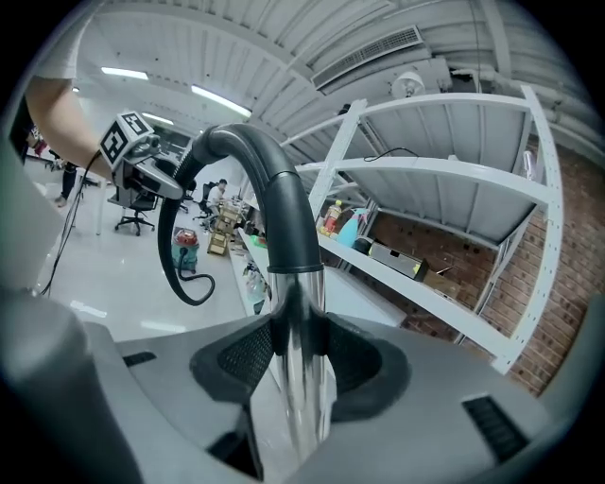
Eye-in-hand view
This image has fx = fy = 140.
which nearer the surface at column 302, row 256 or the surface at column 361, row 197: surface at column 302, row 256
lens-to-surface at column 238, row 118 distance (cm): 254.3
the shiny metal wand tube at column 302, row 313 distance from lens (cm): 9.5
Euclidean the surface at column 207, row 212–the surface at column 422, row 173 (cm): 426.8
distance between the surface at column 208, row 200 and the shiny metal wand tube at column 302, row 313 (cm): 426.5
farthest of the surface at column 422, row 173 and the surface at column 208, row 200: surface at column 208, row 200
